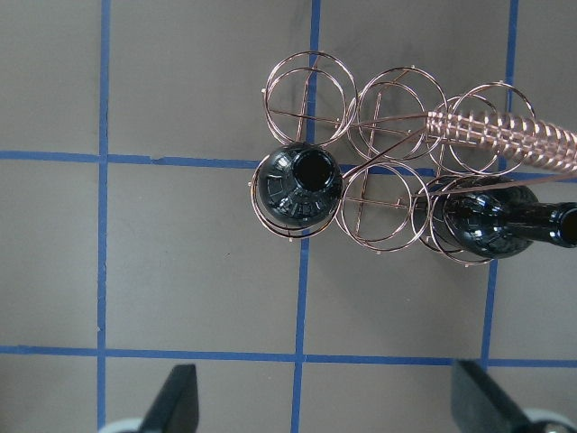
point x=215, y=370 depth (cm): 52.1
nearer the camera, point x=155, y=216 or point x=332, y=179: point x=332, y=179
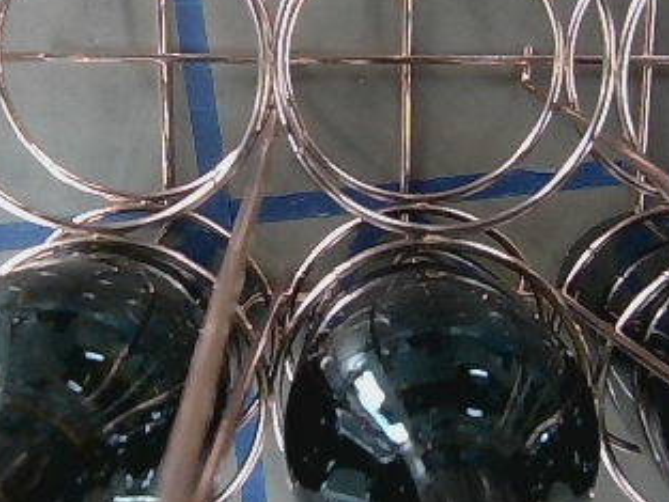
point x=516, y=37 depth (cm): 35.2
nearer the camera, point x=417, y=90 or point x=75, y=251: point x=75, y=251
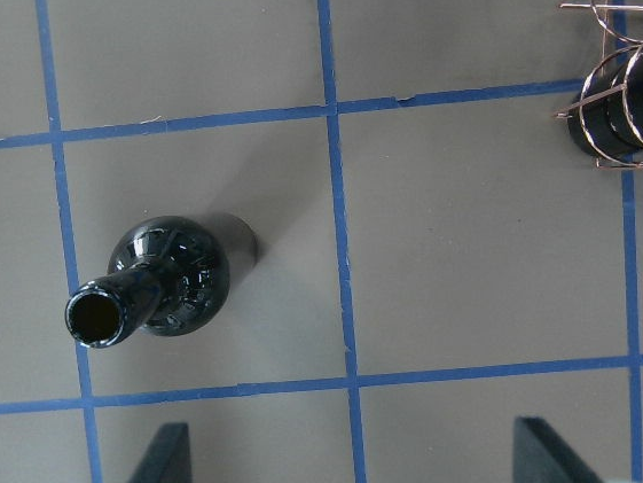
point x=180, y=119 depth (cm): 45.2
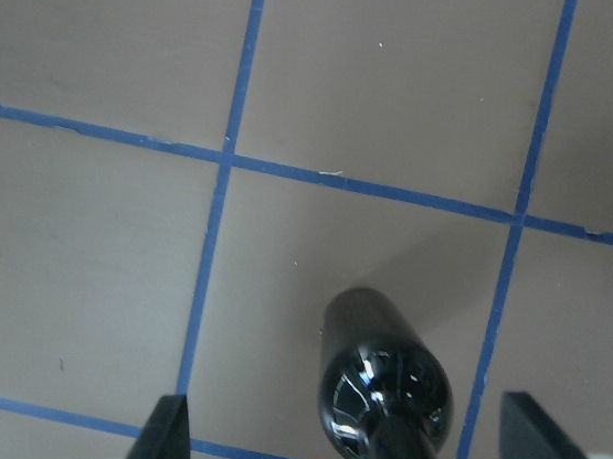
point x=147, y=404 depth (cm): 43.1
